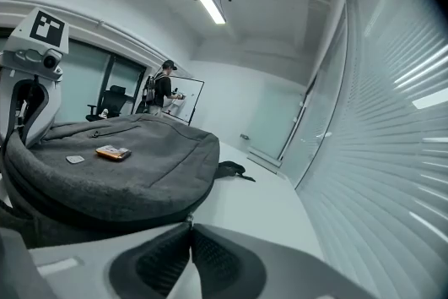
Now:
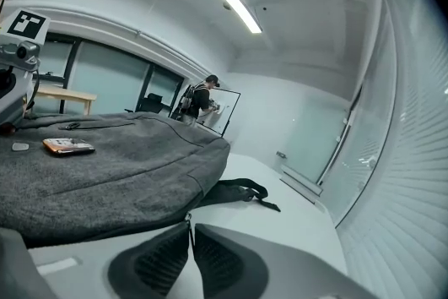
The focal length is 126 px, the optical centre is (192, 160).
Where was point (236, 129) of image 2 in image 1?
[202, 116]
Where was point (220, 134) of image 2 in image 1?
[187, 122]
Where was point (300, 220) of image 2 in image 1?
[268, 184]
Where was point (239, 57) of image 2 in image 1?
[201, 46]
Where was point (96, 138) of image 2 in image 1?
[122, 142]
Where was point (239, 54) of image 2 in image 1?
[201, 42]
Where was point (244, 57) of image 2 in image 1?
[206, 46]
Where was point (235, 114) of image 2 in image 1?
[200, 102]
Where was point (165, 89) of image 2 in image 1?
[127, 80]
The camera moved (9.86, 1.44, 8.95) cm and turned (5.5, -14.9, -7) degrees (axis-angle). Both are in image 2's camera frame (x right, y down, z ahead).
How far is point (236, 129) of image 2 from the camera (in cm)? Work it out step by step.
Match in image 1: (202, 116)
Lens distortion: small
Corrected for the turn = (202, 116) rotated by (-5.5, 14.9, 7) degrees = (240, 131)
Shift in x = 240 - 236 = 4 px, too small to triangulate
Estimated depth ≈ 303.2 cm
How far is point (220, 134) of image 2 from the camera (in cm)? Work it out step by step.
Match in image 1: (187, 122)
Lens distortion: small
Corrected for the turn = (187, 122) rotated by (-5.5, 14.9, 7) degrees = (224, 136)
Shift in x = 224 - 220 = 4 px, too small to triangulate
Estimated depth ≈ 260.8 cm
